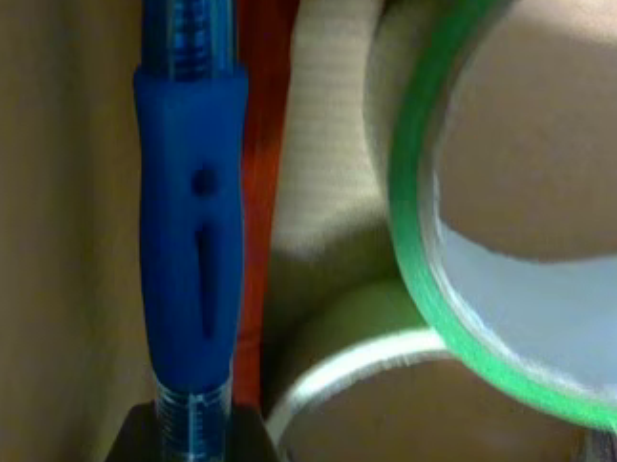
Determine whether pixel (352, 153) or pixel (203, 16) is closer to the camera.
Pixel (203, 16)
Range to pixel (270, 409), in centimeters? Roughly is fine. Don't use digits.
Fifteen centimetres
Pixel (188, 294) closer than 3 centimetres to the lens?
No
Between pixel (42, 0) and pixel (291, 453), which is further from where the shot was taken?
Pixel (291, 453)
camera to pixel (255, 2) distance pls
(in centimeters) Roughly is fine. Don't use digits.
Thirteen centimetres
